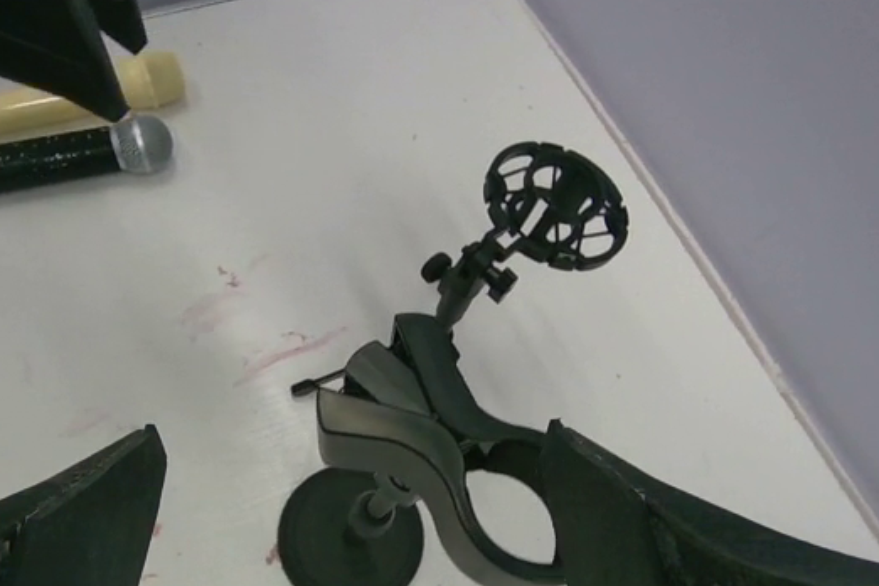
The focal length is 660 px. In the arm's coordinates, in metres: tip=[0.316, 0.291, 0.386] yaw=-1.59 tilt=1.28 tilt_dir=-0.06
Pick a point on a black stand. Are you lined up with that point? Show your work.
Black stand: pixel (403, 428)
Going straight down, the gripper lands at: (293, 576)
Gap right in the picture ~ 0.021 m
Gap up in the picture ~ 0.018 m
Picture right, in the arm's axes = (cos(yaw), sin(yaw)) = (cos(-1.59), sin(-1.59)) = (-0.019, -1.000)
Picture up, in the arm's axes = (-sin(yaw), cos(yaw)) = (1.000, -0.019)
Move = gap right * picture right + gap up * picture up = 0.021 * (-0.019, -1.000) + 0.018 * (1.000, -0.019) = (0.018, -0.021) m
Goal = tip + move = (0.316, 0.291) + (0.018, -0.021) = (0.334, 0.270) m
Length of the move = sqrt(0.018**2 + (-0.021)**2) = 0.028 m
Lined up (within 0.02 m)? 0.028 >= 0.02, so no
